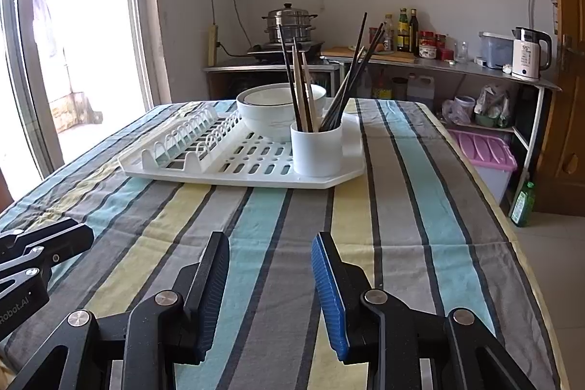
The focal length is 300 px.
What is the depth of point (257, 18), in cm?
178.1
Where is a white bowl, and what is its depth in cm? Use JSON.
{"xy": [266, 108], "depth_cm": 44.7}
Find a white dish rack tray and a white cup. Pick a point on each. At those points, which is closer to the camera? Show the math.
White dish rack tray: pixel (209, 159), depth ≈ 44.5 cm
White cup: pixel (317, 152), depth ≈ 36.4 cm
Compare the depths: 36.4 < 44.5
Closer to the camera: white cup
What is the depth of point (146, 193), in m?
0.398
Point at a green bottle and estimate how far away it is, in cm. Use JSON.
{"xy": [521, 220], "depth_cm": 109.6}
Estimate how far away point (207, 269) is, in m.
0.091
